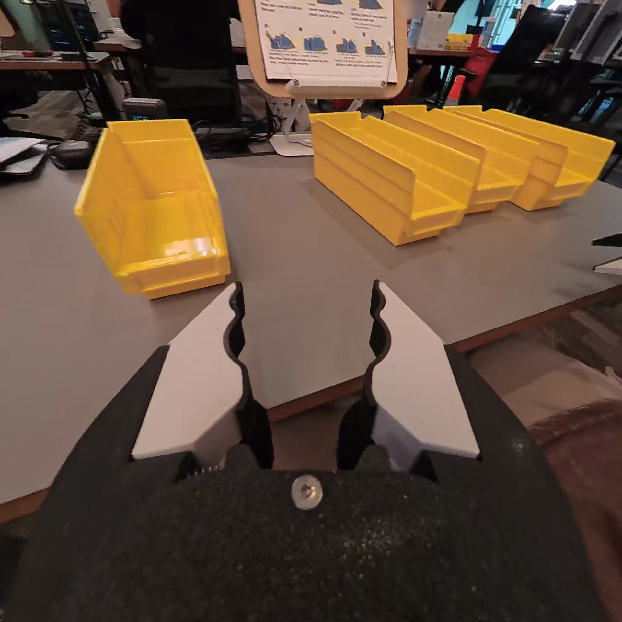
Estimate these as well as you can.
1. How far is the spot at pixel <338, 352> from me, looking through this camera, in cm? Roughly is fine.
24
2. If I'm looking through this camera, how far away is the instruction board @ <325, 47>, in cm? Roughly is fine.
50
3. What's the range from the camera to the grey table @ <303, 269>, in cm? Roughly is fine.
32
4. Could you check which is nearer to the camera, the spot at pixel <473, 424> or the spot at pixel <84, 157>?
spot at pixel <473, 424>
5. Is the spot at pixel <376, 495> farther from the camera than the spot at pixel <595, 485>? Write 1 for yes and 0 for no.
0
